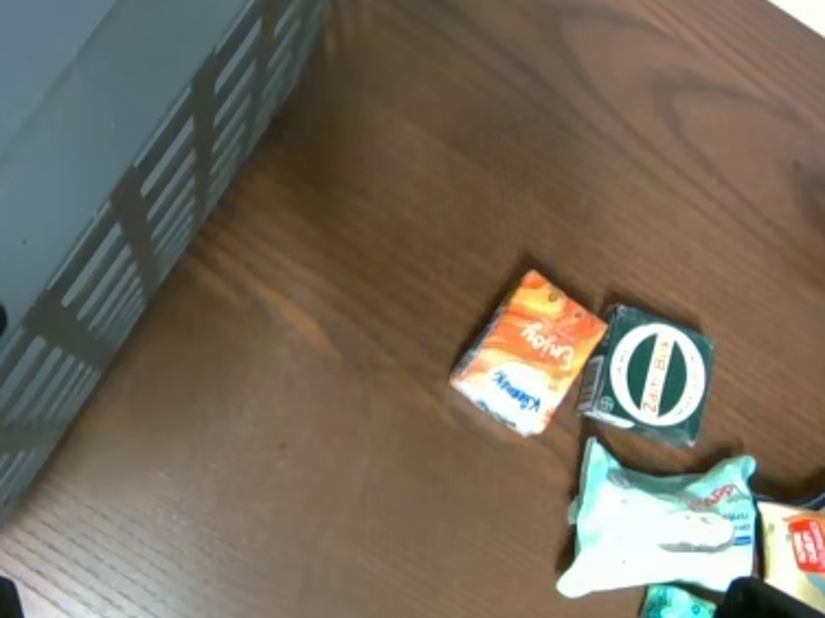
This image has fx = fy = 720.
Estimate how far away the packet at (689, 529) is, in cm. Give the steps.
True size ≈ 9.9 cm
Edge pixels: (571, 518), (754, 536)
Size in the image = √((754 − 571)² + (536 − 518)²) = 184 px
Depth = focal length × true size ÷ size in the image = 720 × 9.9 ÷ 184 = 38.7 cm
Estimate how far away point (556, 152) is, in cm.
42.1
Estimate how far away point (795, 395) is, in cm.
42.8
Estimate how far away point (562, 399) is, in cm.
40.1
